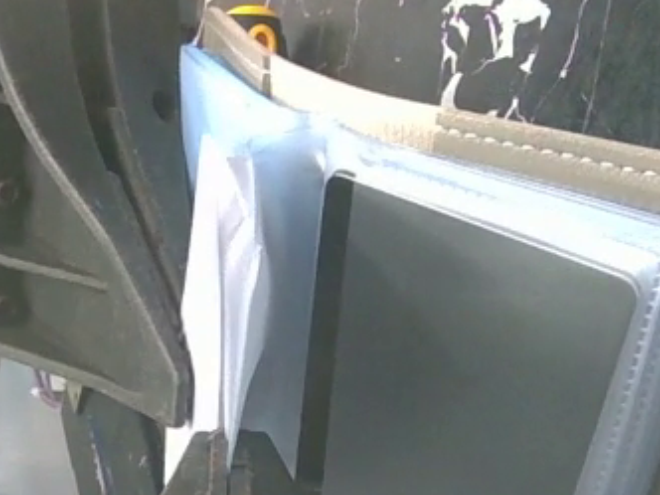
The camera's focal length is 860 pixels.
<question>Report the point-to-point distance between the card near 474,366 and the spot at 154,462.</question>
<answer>36.8 cm.</answer>
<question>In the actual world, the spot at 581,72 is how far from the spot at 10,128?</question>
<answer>13.3 cm.</answer>
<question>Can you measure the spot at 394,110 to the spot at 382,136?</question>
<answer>0.5 cm.</answer>
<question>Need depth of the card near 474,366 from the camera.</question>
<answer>12.6 cm.</answer>
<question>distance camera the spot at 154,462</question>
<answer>46.0 cm.</answer>
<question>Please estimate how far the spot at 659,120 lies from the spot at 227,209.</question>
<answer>9.7 cm.</answer>
